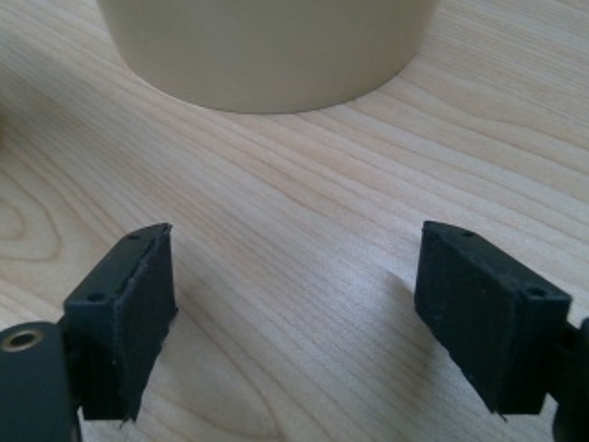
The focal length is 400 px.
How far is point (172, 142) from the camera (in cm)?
13.4
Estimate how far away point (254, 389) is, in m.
0.095
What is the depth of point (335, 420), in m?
0.092
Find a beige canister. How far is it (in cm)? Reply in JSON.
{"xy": [242, 56], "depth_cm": 12.0}
